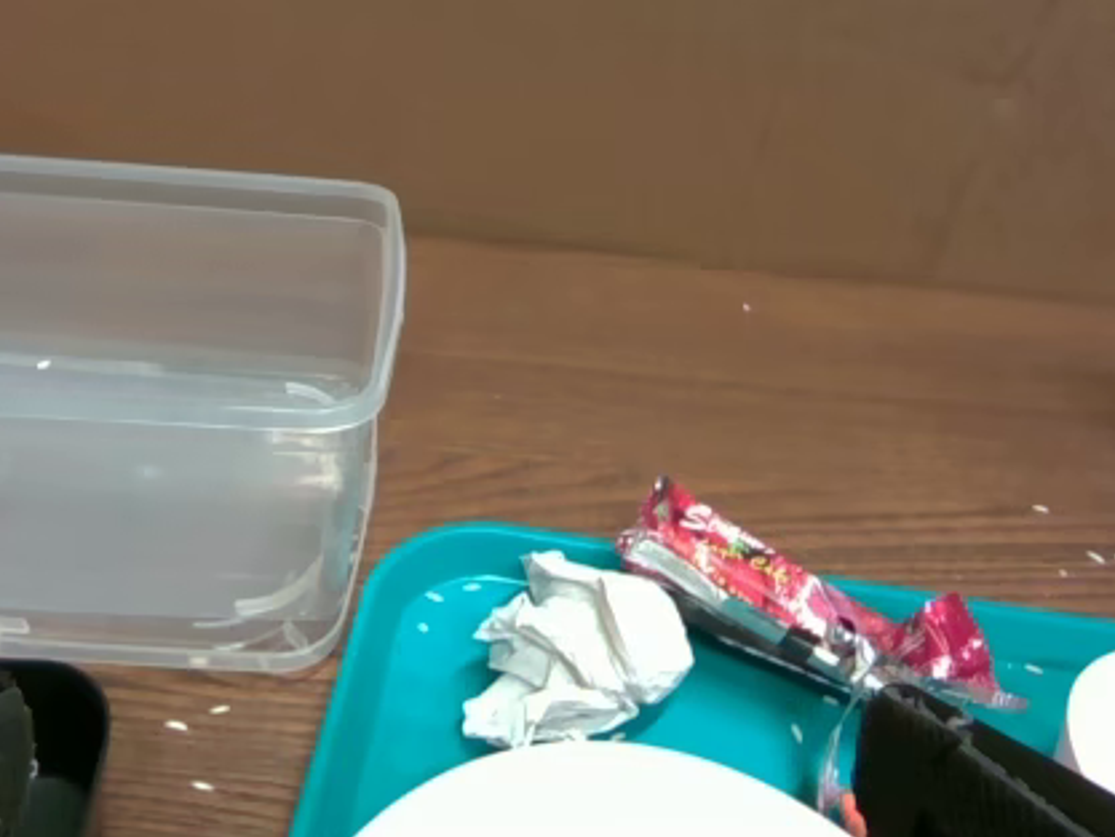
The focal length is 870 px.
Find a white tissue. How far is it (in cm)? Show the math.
Position in the image: (589, 635)
Endpoints: (481, 640), (684, 676)
Size in the image = √((684 - 481)² + (676 - 640)²) = 206 px
True size ≈ 6.5 cm
Depth = focal length × true size / size in the image = 870 × 6.5 / 206 = 27.5 cm
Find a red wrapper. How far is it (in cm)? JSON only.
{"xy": [934, 645], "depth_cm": 27.1}
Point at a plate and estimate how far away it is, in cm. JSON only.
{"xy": [530, 808], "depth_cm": 24.5}
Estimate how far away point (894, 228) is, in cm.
60.1
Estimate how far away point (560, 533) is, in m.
0.339
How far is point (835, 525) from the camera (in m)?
0.389
